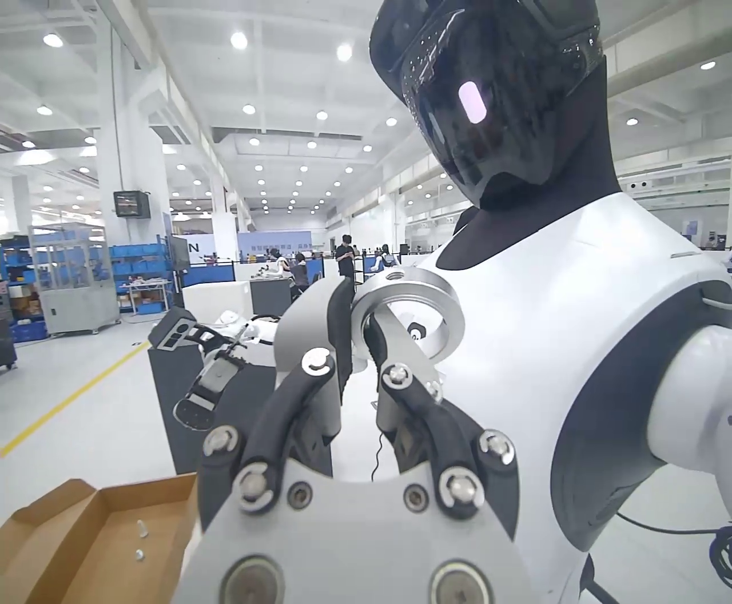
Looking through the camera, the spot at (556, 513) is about 19.4 cm away.
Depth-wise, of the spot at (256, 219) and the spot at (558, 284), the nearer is the spot at (558, 284).
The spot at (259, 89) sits 529.1 cm from the camera.
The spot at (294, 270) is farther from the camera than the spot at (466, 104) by 486.4 cm.
